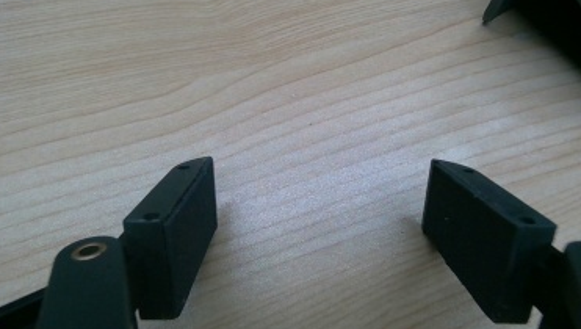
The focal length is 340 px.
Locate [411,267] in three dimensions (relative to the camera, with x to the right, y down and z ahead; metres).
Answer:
(0.036, 0.031, 0.103)

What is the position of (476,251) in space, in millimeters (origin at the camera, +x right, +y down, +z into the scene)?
(41, 19, 74)

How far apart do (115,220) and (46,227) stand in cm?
2.1

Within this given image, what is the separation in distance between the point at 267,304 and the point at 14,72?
136mm

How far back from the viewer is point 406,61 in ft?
0.468

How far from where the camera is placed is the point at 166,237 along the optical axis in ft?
0.205

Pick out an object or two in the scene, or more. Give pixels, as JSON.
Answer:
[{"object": "dark basket", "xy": [575, 13]}]

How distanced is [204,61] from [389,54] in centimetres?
7.8

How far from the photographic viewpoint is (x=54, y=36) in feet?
0.479

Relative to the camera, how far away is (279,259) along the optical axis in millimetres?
103

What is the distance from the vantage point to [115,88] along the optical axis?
0.435 ft

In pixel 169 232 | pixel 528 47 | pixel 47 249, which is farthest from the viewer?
pixel 528 47

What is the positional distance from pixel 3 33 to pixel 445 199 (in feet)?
0.613

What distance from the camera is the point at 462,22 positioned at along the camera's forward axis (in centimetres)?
15.5

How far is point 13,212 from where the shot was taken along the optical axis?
107 millimetres

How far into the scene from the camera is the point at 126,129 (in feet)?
0.405

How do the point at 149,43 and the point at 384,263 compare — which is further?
the point at 149,43

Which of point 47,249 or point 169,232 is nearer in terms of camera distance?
point 169,232
